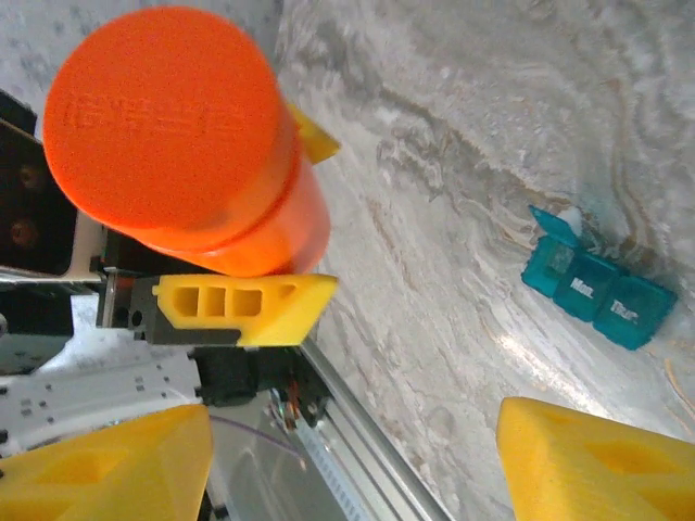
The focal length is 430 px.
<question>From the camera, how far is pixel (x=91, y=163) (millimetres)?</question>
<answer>It's roughly 84 mm from the lens.</answer>
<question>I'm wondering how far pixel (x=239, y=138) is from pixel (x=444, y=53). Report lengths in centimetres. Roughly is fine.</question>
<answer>approx 36 cm</answer>
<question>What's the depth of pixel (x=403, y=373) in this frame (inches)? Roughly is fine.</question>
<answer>17 in or so.</answer>
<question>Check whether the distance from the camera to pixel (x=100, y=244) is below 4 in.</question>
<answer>No.</answer>
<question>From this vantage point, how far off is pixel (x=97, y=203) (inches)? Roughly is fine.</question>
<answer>Its depth is about 3 in.</answer>
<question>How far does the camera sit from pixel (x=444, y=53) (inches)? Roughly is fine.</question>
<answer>Close to 15 in.</answer>
